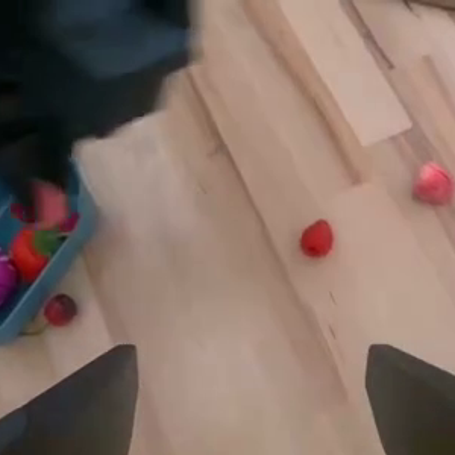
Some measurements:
If the strawberry at column 434, row 188 were nudged slightly to the left from the camera's view, would the strawberry at column 434, row 188 and the red berry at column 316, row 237 end up closer together or further apart?
Options: closer together | further apart
closer together

If the photo were rotated 180 degrees, would the strawberry at column 434, row 188 be to the right or left of the red berry?
Options: right | left
left

